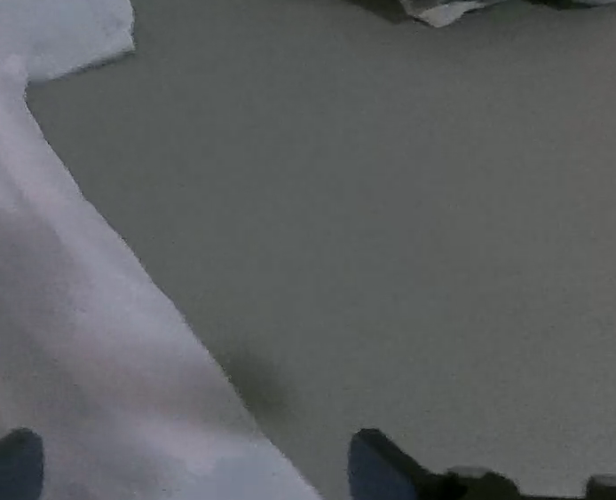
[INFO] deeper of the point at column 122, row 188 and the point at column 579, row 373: point at column 122, row 188
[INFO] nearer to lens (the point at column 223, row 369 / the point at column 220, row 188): point at column 223, row 369
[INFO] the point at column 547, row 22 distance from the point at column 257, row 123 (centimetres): 26.7
